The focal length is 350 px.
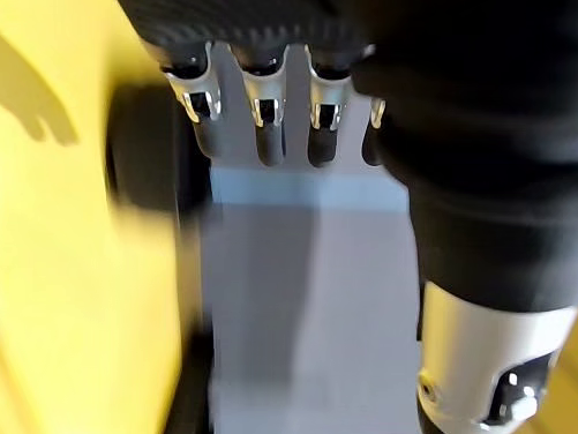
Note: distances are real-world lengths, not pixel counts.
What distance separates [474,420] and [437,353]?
0.061 ft

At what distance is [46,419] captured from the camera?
14.1 cm

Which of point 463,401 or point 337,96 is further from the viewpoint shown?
point 337,96

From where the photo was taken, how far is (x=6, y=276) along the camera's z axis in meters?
0.14

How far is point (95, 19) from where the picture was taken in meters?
0.18

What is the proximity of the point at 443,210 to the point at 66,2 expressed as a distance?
0.18 metres

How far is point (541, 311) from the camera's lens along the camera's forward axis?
2.51 inches

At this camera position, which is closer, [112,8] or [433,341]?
[433,341]

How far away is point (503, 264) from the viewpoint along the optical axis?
6.1 cm

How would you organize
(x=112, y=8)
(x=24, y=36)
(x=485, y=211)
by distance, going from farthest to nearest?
(x=112, y=8), (x=24, y=36), (x=485, y=211)

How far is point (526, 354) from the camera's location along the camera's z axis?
0.07 m

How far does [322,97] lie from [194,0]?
0.09 m

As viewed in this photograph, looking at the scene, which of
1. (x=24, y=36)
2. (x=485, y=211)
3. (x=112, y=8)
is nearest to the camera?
(x=485, y=211)

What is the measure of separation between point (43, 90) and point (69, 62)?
24 mm

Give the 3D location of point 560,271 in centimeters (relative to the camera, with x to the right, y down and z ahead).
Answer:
(4.9, 1.0, 6.0)

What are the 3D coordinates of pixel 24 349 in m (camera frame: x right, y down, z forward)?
(-0.107, 0.054, 0.146)

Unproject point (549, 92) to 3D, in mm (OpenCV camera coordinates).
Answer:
(38, -18, 50)

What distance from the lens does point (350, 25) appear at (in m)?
0.07

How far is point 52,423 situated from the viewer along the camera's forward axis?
14.4 cm

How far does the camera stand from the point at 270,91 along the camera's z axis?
0.526 feet

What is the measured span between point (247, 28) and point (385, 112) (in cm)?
3.6

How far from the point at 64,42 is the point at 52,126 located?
0.119 ft

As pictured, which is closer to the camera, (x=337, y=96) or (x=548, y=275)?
(x=548, y=275)
